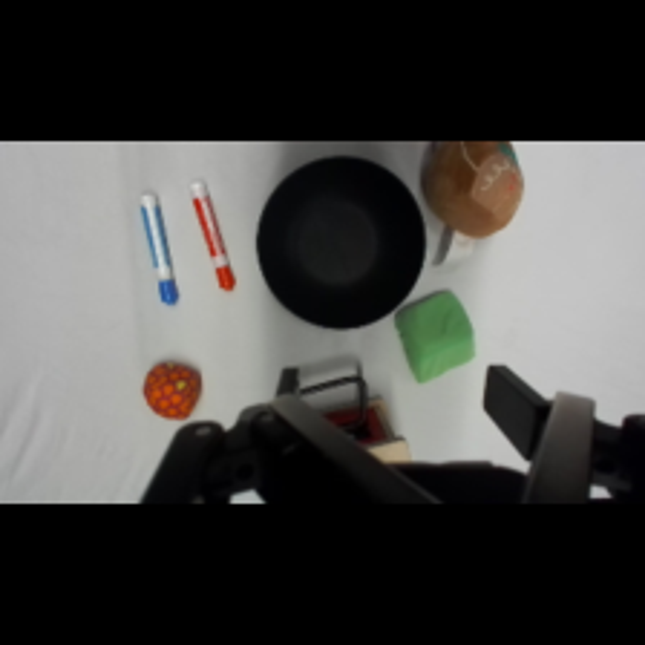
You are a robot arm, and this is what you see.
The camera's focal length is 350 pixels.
1. Does the gap between the lens and the blue pen @ x=159, y=249 exceed 1000 millimetres?
No
2. Is the black bowl @ x=344, y=240 out past 600 millimetres from the camera?
No
3. Depth to the red ball @ x=171, y=390, please. In mm, please.
Depth: 396 millimetres.
